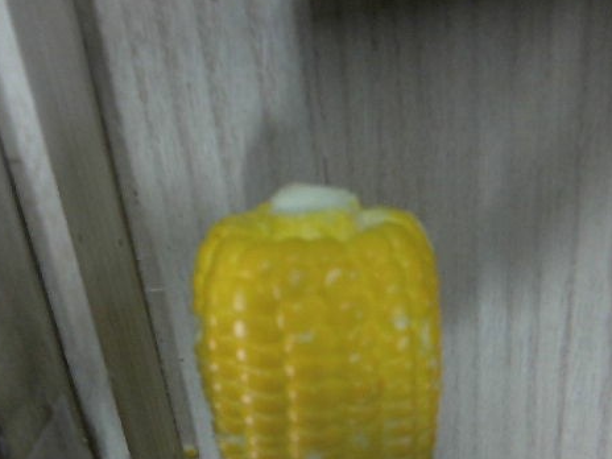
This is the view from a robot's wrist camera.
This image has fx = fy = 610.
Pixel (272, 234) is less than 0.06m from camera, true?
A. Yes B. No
B
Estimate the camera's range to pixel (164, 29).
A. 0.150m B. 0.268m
A
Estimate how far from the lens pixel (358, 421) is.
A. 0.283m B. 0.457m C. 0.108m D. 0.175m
C
